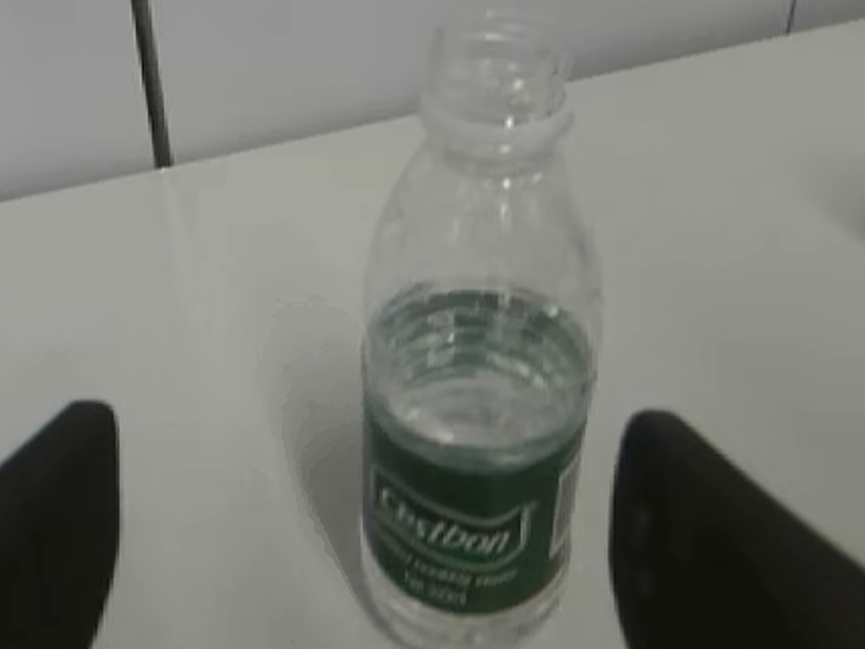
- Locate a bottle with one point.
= [483, 404]
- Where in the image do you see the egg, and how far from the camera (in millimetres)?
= not in the image
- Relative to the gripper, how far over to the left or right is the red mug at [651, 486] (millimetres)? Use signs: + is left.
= not found
